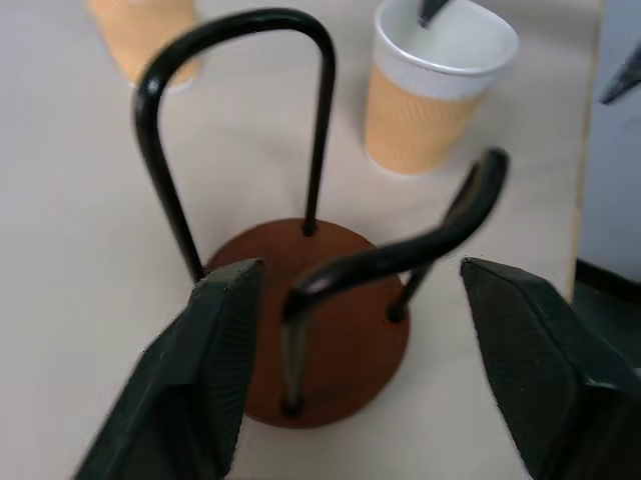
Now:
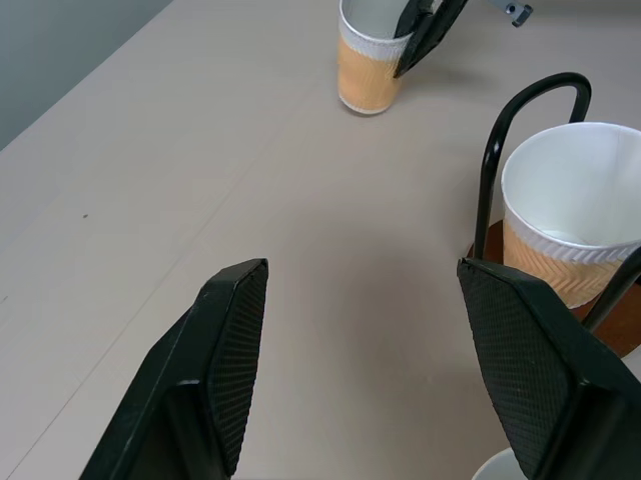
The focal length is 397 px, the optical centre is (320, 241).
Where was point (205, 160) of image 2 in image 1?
out of view
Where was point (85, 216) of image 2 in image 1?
out of view
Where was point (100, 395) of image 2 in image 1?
out of view
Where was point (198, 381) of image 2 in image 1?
on the gripper
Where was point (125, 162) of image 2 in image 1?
out of view
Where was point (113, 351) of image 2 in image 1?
out of view
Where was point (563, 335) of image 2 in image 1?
on the gripper
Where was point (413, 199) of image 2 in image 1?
hidden
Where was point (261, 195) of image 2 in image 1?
out of view
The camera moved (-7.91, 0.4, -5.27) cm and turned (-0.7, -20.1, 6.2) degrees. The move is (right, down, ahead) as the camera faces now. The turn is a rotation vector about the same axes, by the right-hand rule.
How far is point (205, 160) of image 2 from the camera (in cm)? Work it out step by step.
Same point in image 1: out of view, so can't triangulate
Estimated depth ≈ 39.0 cm
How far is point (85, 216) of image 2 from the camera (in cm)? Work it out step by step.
Same point in image 1: out of view, so can't triangulate
Estimated depth ≈ 38.7 cm
